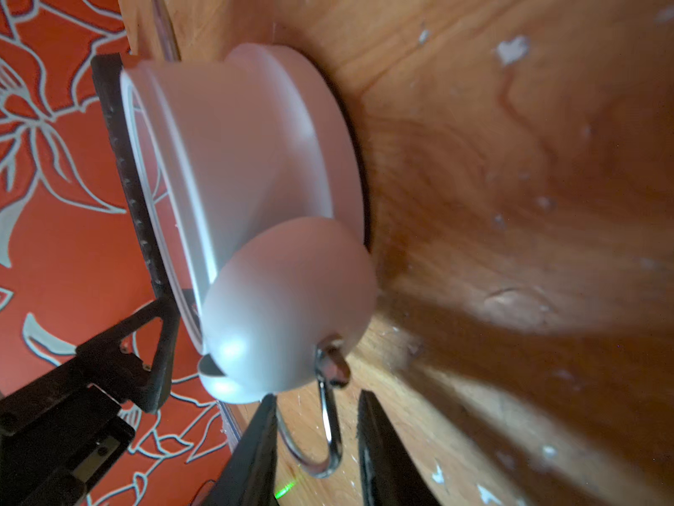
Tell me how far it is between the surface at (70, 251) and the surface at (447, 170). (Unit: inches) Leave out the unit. 23.0
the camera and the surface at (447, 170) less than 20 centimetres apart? Yes
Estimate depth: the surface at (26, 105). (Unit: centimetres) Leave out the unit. 37.7
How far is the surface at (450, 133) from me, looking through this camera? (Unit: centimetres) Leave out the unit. 6.6
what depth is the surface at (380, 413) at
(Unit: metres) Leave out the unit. 0.085
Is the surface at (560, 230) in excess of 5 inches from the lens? No
